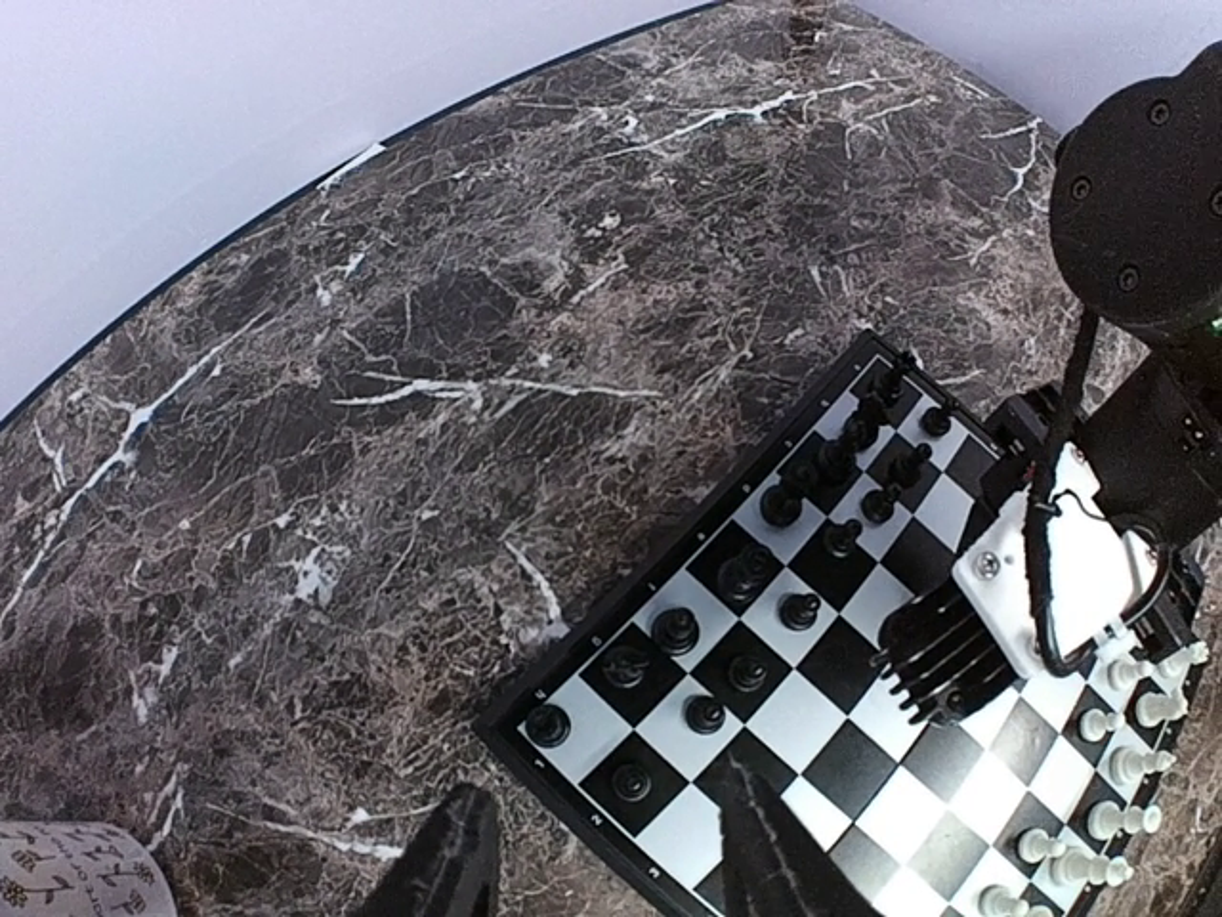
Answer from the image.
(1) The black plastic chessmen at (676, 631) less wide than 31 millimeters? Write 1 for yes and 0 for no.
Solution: 1
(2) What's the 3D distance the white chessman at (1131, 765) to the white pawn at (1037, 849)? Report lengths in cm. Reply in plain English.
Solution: The distance from the white chessman at (1131, 765) to the white pawn at (1037, 849) is 6.7 centimeters.
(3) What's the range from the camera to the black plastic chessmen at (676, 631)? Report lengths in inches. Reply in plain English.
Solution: The black plastic chessmen at (676, 631) is at a depth of 10.1 inches.
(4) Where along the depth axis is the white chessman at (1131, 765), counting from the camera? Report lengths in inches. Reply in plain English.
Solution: From where the picture was taken, the white chessman at (1131, 765) is about 8.6 inches away.
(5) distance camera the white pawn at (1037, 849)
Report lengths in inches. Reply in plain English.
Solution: The z-distance from the camera to the white pawn at (1037, 849) is 8.3 inches.
